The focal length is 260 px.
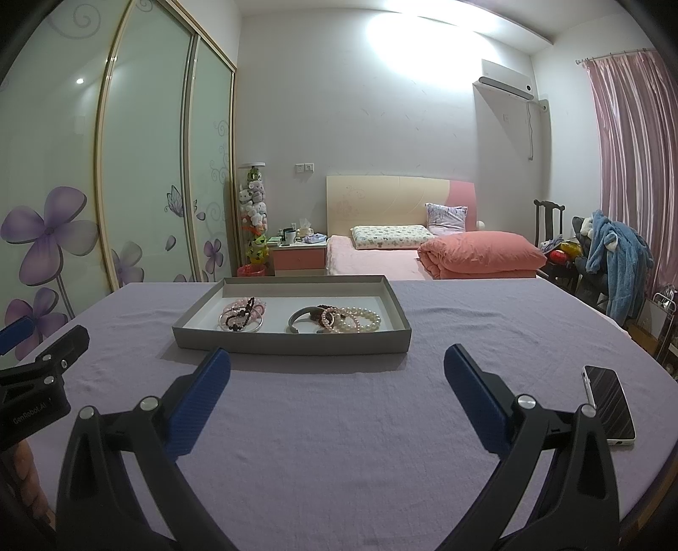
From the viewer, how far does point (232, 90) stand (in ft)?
6.01

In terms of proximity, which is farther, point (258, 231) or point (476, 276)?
point (258, 231)

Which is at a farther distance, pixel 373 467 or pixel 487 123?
pixel 487 123

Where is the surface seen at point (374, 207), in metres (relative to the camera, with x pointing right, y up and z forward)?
(0.317, 0.610, 2.224)

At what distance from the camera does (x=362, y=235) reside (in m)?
2.00

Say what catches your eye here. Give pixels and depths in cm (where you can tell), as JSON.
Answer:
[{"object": "thin silver bangle", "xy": [253, 328]}, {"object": "phone", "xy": [611, 403]}, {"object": "lavender tablecloth", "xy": [339, 424], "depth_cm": 21.2}, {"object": "grey tray", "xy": [292, 340], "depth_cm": 30.1}]

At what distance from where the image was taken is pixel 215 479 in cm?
14.2

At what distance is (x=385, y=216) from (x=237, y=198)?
1368 mm

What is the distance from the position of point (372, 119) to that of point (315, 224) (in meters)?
1.11

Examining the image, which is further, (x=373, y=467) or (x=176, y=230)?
(x=176, y=230)

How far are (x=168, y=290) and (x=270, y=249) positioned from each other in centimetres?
157.3

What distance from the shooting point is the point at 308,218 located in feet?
7.59

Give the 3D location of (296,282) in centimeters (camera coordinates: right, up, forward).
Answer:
(-7.8, -1.2, 49.0)

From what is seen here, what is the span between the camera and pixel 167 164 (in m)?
1.16

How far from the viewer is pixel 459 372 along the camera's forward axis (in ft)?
0.30

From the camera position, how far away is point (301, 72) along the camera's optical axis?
73.23 inches

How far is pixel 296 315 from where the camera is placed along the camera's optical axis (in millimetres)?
391

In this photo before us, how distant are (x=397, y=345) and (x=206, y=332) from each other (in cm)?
24.3
